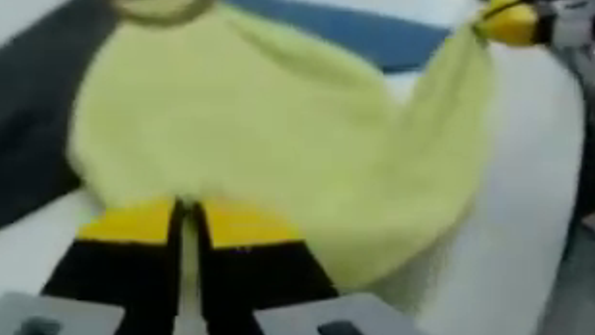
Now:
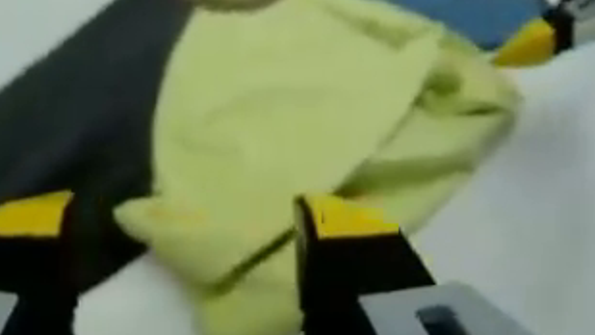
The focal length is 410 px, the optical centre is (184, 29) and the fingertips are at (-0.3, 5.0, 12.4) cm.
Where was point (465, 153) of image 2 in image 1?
[363, 169]
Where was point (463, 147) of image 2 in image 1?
[361, 164]
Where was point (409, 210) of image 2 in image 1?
[311, 219]
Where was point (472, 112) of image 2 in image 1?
[370, 133]
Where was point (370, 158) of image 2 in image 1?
[271, 168]
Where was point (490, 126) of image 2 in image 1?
[386, 146]
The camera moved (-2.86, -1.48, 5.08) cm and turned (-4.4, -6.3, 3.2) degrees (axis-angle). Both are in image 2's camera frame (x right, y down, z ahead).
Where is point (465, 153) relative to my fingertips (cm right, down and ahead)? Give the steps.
Same point in image 1: (363, 169)
Lens distortion: too large to triangulate
Estimated depth ≈ 22.2 cm
Right of the camera ≈ 19.2 cm
Down from the camera ≈ 8.5 cm
From the fingertips = (right, down, depth) - fingertips = (19.2, 8.5, 22.2) - (-0.3, 5.0, 12.4) = (19.5, 3.5, 9.8) cm
Would the fingertips close on that exact spot? no
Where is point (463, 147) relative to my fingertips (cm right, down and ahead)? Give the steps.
Same point in image 1: (361, 164)
Lens distortion: too large to triangulate
Estimated depth ≈ 22.6 cm
Right of the camera ≈ 19.2 cm
Down from the camera ≈ 8.2 cm
From the fingertips = (right, down, depth) - fingertips = (19.2, 8.2, 22.6) - (-0.3, 5.0, 12.4) = (19.5, 3.2, 10.2) cm
Would the fingertips close on that exact spot? no
